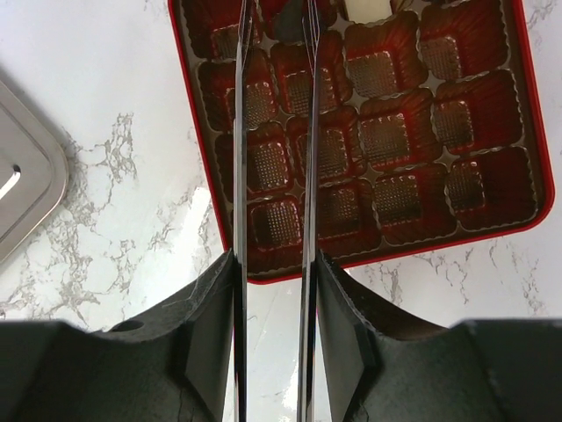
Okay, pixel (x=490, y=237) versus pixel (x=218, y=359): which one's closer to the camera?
Pixel (x=218, y=359)

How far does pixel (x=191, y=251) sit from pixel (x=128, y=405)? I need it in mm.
About 213 mm

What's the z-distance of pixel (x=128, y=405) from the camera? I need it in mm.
About 50 mm

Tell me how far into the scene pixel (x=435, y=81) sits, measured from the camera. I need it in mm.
About 188 mm

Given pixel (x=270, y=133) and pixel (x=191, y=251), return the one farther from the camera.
Pixel (x=191, y=251)

